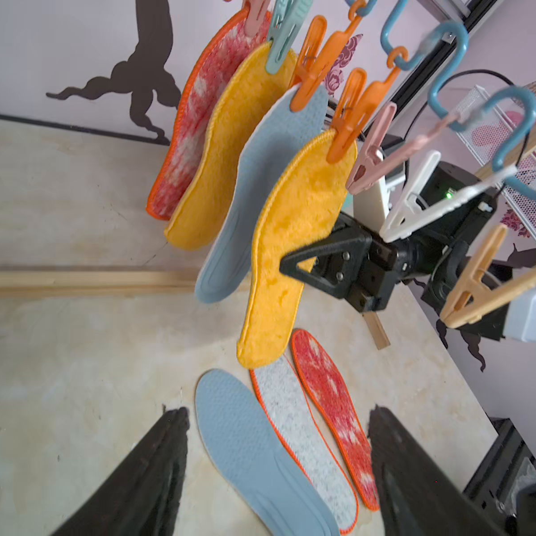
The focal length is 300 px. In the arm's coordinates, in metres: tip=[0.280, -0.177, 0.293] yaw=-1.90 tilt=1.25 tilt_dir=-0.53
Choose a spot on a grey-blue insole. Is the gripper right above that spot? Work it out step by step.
Grey-blue insole: pixel (248, 453)
Going straight down, the gripper lands at: (125, 501)
Error right in the picture: about 0.124 m
Error up in the picture: about 0.046 m
Picture right, in the arm's axes = (cos(yaw), sin(yaw)) = (cos(-1.90), sin(-1.90)) = (-0.323, -0.946)
Picture up, in the arm's axes = (-sin(yaw), cos(yaw)) = (0.946, -0.323)
Move = error right * picture right + error up * picture up = 0.124 * (-0.323, -0.946) + 0.046 * (0.946, -0.323) = (0.003, -0.132) m
Target = tip + move = (0.280, -0.177) + (0.003, -0.132) = (0.283, -0.309) m
Length of the move = sqrt(0.003^2 + (-0.132)^2) = 0.132 m
Lined up (within 0.02 m)? 0.132 >= 0.02, so no
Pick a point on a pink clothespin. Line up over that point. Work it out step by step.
Pink clothespin: pixel (370, 168)
Going straight down, the gripper lands at: (125, 501)
Error right in the picture: about 0.079 m
Error up in the picture: about 0.175 m
Picture right, in the arm's axes = (cos(yaw), sin(yaw)) = (cos(-1.90), sin(-1.90)) = (-0.323, -0.946)
Picture up, in the arm's axes = (-sin(yaw), cos(yaw)) = (0.946, -0.323)
Move = error right * picture right + error up * picture up = 0.079 * (-0.323, -0.946) + 0.175 * (0.946, -0.323) = (0.140, -0.131) m
Target = tip + move = (0.280, -0.177) + (0.140, -0.131) = (0.420, -0.308) m
Length of the move = sqrt(0.140^2 + (-0.131)^2) = 0.192 m
Already lined up (within 0.02 m)? 0.192 >= 0.02, so no
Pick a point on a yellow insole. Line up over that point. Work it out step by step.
Yellow insole: pixel (253, 90)
Going straight down, the gripper lands at: (125, 501)
Error right in the picture: about -0.014 m (as if seen from straight overhead; perspective puts the point's pixel right of the landing spot)
Error up in the picture: about 0.236 m
Picture right, in the arm's axes = (cos(yaw), sin(yaw)) = (cos(-1.90), sin(-1.90)) = (-0.323, -0.946)
Picture up, in the arm's axes = (-sin(yaw), cos(yaw)) = (0.946, -0.323)
Move = error right * picture right + error up * picture up = -0.014 * (-0.323, -0.946) + 0.236 * (0.946, -0.323) = (0.228, -0.063) m
Target = tip + move = (0.280, -0.177) + (0.228, -0.063) = (0.508, -0.240) m
Length of the move = sqrt(0.228^2 + (-0.063)^2) = 0.237 m
Already lined up (within 0.02 m)? 0.237 >= 0.02, so no
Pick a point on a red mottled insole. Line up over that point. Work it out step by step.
Red mottled insole: pixel (322, 380)
Going straight down, the gripper lands at: (125, 501)
Error right in the picture: about 0.248 m
Error up in the picture: about 0.149 m
Picture right, in the arm's axes = (cos(yaw), sin(yaw)) = (cos(-1.90), sin(-1.90)) = (-0.323, -0.946)
Picture up, in the arm's axes = (-sin(yaw), cos(yaw)) = (0.946, -0.323)
Move = error right * picture right + error up * picture up = 0.248 * (-0.323, -0.946) + 0.149 * (0.946, -0.323) = (0.061, -0.283) m
Target = tip + move = (0.280, -0.177) + (0.061, -0.283) = (0.341, -0.460) m
Length of the move = sqrt(0.061^2 + (-0.283)^2) = 0.289 m
Already lined up (within 0.02 m)? 0.289 >= 0.02, so no
